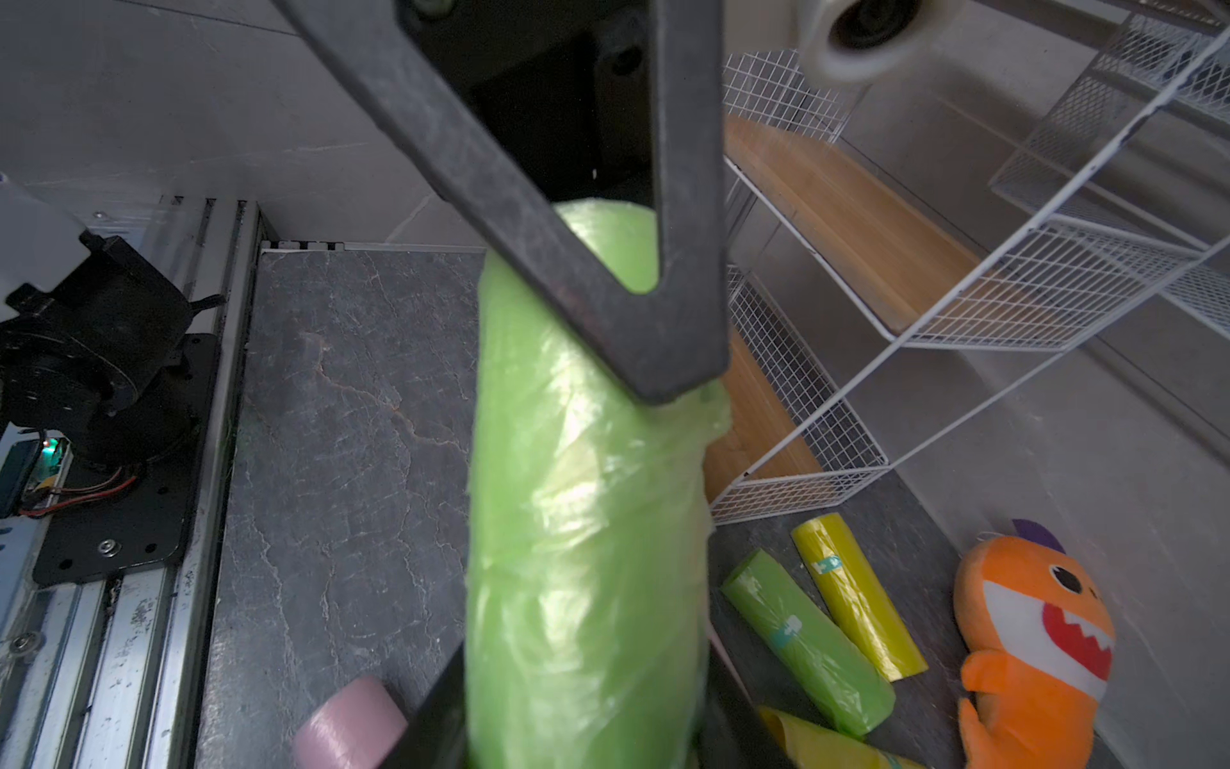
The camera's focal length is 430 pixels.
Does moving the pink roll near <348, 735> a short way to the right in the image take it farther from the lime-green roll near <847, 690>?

no

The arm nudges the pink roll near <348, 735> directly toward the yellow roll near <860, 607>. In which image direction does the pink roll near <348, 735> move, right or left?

right

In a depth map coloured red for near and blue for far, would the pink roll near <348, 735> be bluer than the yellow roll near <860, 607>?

no

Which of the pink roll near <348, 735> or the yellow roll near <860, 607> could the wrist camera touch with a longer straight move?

the yellow roll

